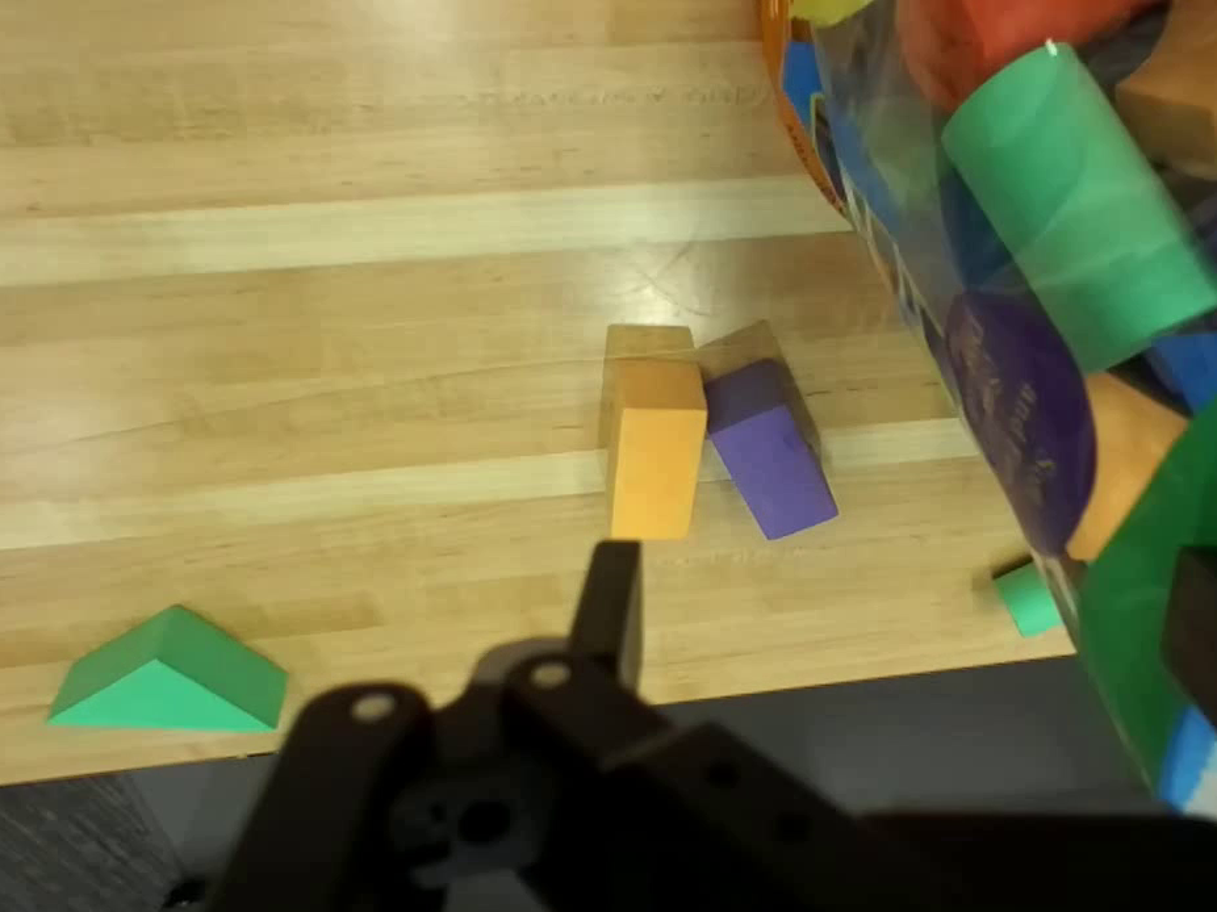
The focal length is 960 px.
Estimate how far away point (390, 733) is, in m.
0.10
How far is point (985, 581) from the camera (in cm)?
55.4
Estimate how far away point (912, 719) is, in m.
2.27
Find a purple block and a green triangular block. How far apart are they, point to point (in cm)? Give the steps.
Purple block: at (773, 454), depth ≈ 43.4 cm
Green triangular block: at (167, 674), depth ≈ 45.8 cm
Offset across the image ≈ 30.5 cm
Depth offset = 45.8 − 43.4 = 2.4 cm
Total distance = √(offset across the image² + depth offset²) = √(30.5² + 2.4²) = 30.6 cm
